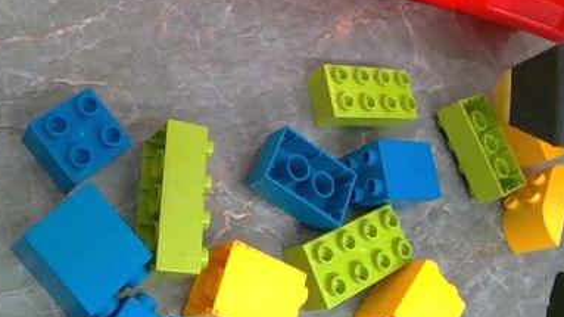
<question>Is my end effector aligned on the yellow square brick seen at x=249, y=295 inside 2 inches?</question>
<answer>No</answer>
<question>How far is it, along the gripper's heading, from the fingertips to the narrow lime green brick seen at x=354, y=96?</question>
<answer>8.8 inches</answer>
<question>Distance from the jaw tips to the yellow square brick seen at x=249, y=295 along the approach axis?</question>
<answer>4.2 inches</answer>
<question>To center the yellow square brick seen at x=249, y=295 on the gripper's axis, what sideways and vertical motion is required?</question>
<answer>Left by 0.2 inches; down by 4.3 inches</answer>
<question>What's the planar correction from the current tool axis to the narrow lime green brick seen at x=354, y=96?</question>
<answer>Right by 2.1 inches; down by 3.0 inches</answer>
